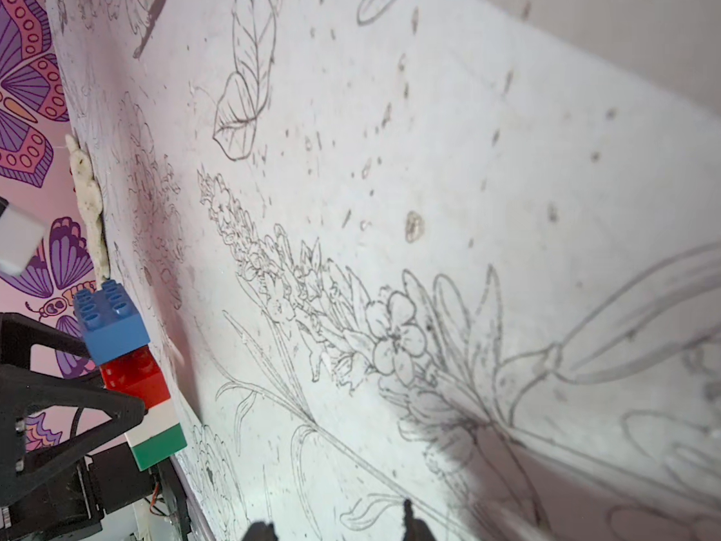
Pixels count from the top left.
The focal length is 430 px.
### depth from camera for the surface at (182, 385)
Approximately 319 mm.

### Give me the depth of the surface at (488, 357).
About 84 mm from the camera.

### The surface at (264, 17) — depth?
Around 126 mm.

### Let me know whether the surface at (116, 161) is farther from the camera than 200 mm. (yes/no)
Yes.

